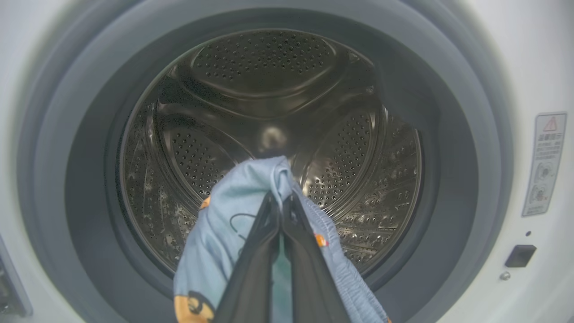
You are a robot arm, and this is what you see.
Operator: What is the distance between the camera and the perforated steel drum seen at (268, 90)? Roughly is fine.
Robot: 45 cm.
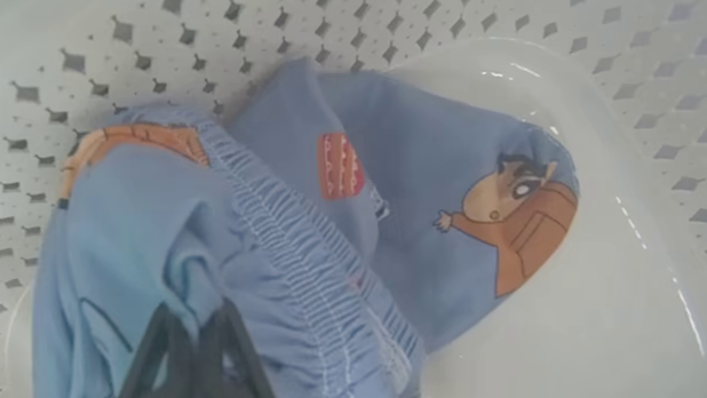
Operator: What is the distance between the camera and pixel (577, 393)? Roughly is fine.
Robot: 22 cm.
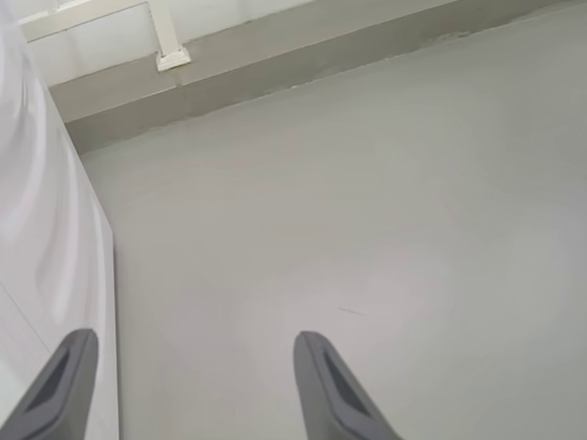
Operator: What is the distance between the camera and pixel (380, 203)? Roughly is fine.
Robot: 77 cm.
